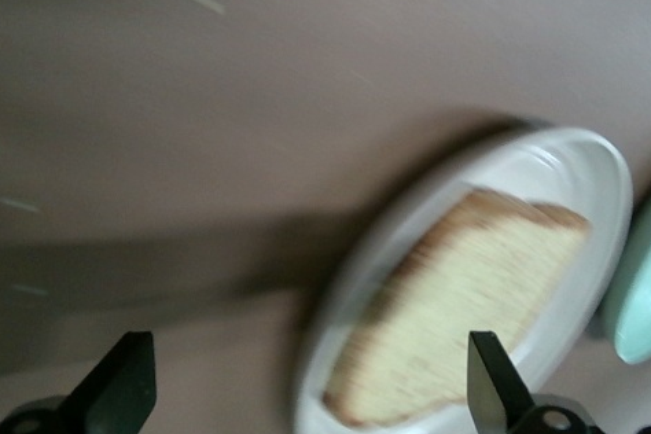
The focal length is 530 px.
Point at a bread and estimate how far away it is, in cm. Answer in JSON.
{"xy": [459, 308], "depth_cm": 20.9}
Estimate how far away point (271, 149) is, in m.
0.170
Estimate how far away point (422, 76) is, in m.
0.194
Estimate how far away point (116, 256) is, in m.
0.154
